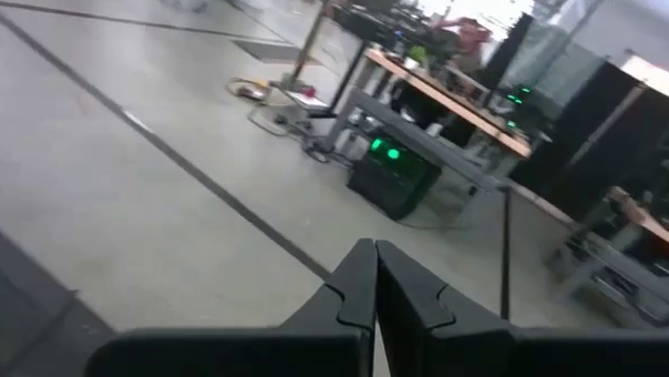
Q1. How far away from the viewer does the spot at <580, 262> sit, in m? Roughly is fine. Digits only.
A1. 2.6

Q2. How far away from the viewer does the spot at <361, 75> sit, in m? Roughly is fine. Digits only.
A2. 2.5

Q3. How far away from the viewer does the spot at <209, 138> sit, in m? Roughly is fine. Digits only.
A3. 2.2

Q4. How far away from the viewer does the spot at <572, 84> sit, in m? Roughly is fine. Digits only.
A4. 3.2

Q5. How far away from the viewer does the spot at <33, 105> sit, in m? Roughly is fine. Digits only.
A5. 1.8

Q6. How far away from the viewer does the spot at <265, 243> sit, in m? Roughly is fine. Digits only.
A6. 1.7

